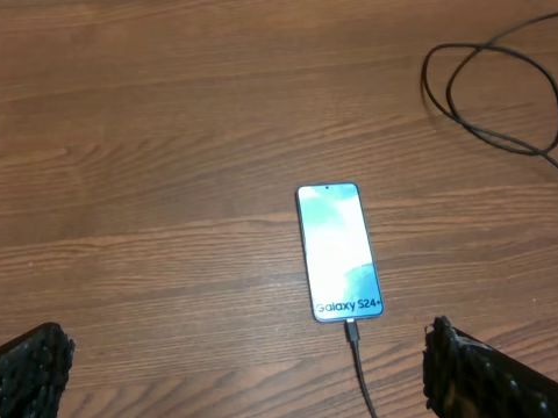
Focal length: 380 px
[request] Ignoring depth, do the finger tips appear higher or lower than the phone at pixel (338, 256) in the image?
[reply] Lower.
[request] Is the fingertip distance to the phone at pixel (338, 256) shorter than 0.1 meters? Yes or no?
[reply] No.
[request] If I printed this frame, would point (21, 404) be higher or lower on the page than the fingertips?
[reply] Lower.
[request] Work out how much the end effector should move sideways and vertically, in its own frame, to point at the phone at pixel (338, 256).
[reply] Right 0.098 meters, then down 0.160 meters.
